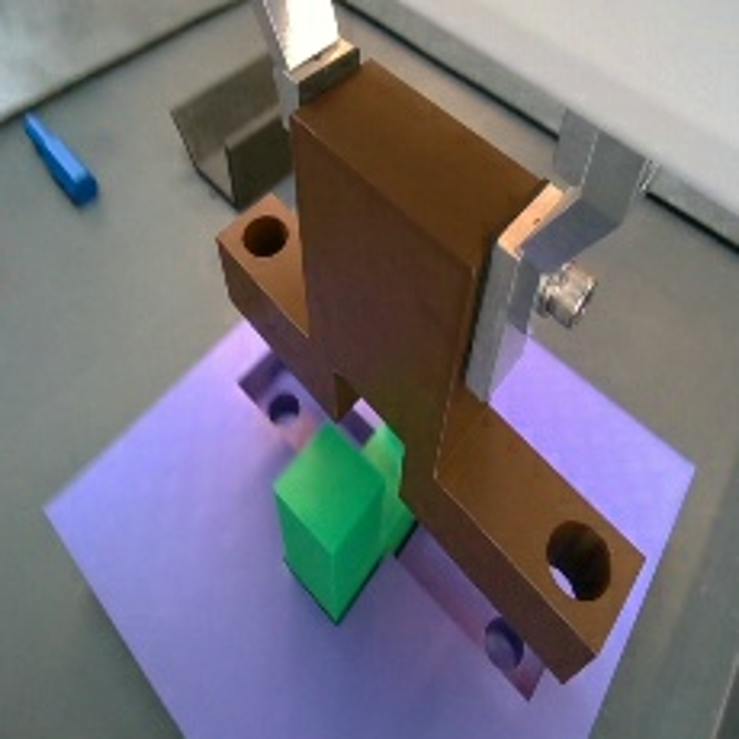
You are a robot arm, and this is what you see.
What is the depth value of point (602, 117) in mm? 65
How long would a straight line from point (239, 615) to point (692, 322) be in mm? 358
Estimate, in the real 3D scene, the distance from point (464, 467) to point (20, 168). Report lengths in mm. 463
I need to know: is point (563, 236) over 200 millimeters from the camera? No.
Guess how far point (464, 467) is from the lens. Report lengths in mm. 173
What's the depth of point (239, 615) in this frame in mm? 215
Estimate the distance between the camera and point (20, 168). Report lengths in mm. 443
What distance is point (692, 322) from the camera at in mm? 378
